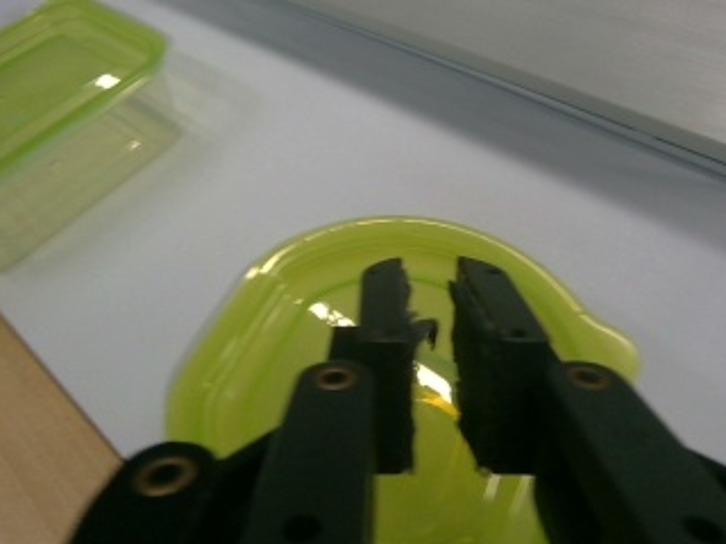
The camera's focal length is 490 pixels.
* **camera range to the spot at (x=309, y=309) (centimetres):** 20.6
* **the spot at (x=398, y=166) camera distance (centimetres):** 24.4
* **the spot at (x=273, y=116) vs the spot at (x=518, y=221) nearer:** spot at (x=518, y=221)
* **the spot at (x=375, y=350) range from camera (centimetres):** 7.9
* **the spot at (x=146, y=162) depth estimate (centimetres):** 27.6
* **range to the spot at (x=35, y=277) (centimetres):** 24.4
